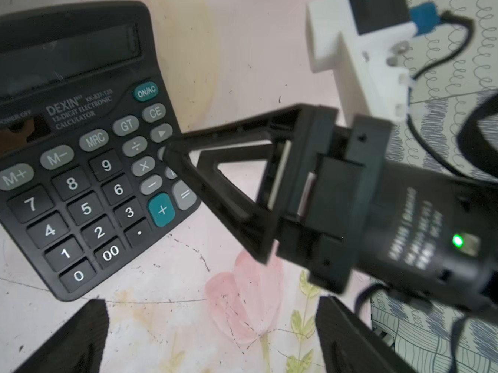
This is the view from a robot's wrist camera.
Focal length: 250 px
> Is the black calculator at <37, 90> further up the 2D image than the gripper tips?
yes
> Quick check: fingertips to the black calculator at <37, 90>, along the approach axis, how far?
~76 mm
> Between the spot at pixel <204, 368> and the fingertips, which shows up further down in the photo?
the spot at pixel <204, 368>
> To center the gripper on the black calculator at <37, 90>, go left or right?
left
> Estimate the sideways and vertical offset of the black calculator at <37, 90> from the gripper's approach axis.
left: 94 mm / up: 63 mm
